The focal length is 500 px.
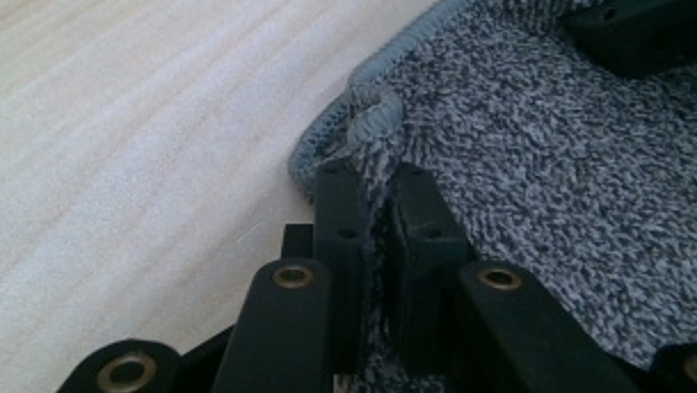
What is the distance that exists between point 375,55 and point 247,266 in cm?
5.4

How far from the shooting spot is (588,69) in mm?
115

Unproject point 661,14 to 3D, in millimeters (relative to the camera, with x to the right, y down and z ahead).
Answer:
(59, -34, 94)

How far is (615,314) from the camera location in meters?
0.10

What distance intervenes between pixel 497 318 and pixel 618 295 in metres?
0.05

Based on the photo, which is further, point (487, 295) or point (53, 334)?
point (53, 334)

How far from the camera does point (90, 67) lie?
0.389 feet

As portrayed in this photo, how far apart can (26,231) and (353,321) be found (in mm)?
78

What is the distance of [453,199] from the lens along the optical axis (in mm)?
100

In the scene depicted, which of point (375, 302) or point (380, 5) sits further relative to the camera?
point (380, 5)

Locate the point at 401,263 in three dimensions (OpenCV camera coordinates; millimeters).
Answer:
(8, 10, 79)

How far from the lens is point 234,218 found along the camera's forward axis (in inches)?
4.45

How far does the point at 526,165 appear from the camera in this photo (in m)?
0.10

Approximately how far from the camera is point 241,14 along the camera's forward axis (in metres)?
0.13

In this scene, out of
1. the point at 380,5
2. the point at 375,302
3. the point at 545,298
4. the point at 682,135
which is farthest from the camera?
the point at 380,5

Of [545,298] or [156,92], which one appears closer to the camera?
[545,298]

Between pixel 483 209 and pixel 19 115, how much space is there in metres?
0.11

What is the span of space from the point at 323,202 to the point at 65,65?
0.08m

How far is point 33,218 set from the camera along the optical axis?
0.11 m

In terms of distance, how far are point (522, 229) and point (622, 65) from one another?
0.146 ft

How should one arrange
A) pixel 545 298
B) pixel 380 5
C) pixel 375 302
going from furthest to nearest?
pixel 380 5
pixel 375 302
pixel 545 298

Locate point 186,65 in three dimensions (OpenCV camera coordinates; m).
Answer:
(-0.041, -0.033, 0.122)

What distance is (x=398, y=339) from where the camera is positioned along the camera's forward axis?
0.08 metres
